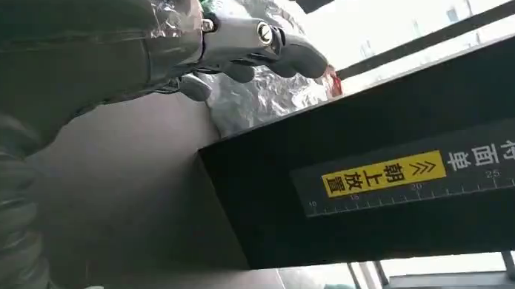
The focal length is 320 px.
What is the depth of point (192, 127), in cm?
32.1
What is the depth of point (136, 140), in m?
0.264
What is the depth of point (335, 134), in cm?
24.7
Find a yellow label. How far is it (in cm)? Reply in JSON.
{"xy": [419, 168], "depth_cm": 22.4}
